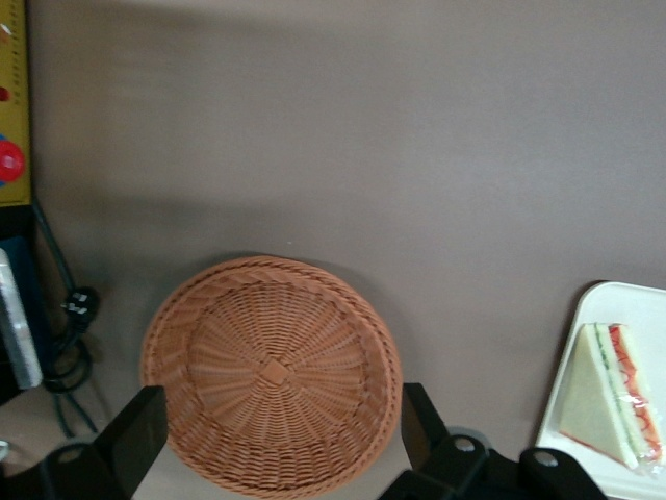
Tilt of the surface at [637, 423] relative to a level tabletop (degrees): 40
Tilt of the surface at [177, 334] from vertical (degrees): 33
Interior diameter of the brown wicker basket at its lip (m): 0.270
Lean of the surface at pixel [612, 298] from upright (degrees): 87
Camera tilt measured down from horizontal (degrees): 79
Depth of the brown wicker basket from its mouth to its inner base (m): 0.044
